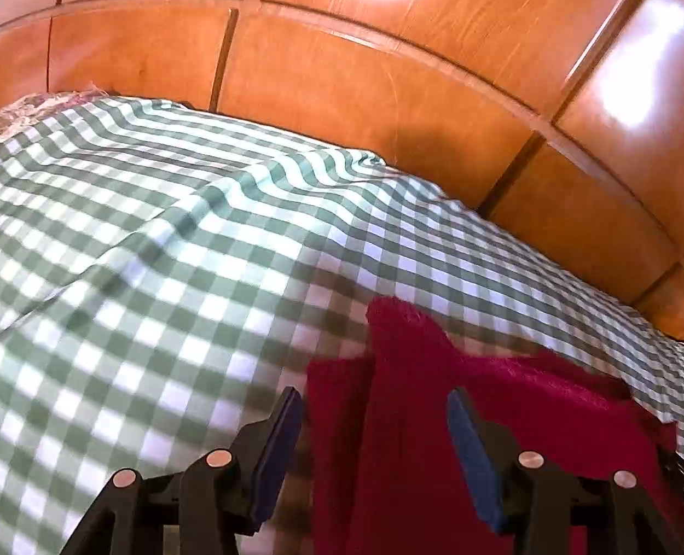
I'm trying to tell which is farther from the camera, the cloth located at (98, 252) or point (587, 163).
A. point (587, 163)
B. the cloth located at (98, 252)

A.

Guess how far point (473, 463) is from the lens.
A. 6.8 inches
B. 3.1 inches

B.

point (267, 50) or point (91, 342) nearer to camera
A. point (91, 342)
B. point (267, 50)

A.

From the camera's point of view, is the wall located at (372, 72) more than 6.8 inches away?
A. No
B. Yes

B.

